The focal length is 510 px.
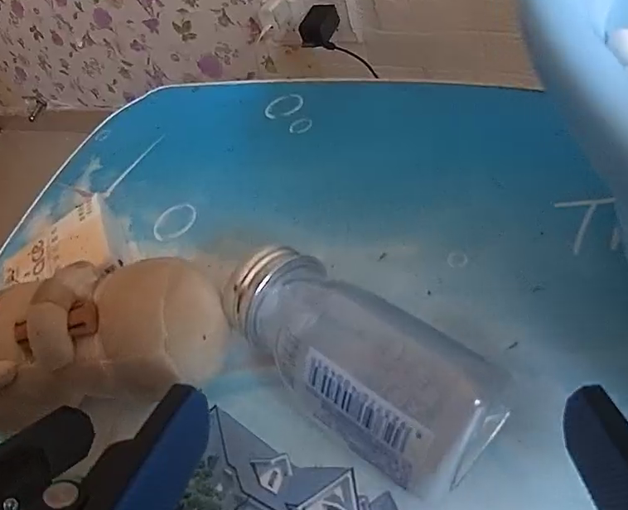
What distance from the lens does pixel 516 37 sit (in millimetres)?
647

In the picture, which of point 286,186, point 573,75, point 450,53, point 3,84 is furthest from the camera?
point 3,84

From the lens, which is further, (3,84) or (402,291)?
(3,84)

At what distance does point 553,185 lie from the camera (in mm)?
172

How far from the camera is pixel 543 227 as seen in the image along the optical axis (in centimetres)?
16.3

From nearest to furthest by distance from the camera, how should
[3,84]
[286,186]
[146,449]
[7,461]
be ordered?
[146,449] < [7,461] < [286,186] < [3,84]

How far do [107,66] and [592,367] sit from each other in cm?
129.3

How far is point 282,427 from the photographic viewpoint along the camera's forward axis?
0.147 metres

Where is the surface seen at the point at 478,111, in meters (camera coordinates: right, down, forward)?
(0.071, -0.064, 0.210)

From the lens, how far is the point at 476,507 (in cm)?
11.6

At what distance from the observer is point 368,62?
0.817 metres

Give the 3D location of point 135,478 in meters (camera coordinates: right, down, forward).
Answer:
(-0.033, 0.039, 0.080)

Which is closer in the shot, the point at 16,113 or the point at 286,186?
the point at 286,186

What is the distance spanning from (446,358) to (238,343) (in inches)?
3.30

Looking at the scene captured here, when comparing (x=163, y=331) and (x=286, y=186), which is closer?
(x=163, y=331)

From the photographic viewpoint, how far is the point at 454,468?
0.343 ft

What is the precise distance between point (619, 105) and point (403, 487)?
0.323 feet

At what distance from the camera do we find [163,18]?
3.070 ft

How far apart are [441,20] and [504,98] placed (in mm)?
559

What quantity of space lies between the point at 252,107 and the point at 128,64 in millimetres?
1021

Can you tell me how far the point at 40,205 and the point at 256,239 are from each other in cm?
16.2

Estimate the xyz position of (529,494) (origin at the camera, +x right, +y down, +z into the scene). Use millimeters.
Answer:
(54, 63, 113)

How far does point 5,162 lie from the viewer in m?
1.547
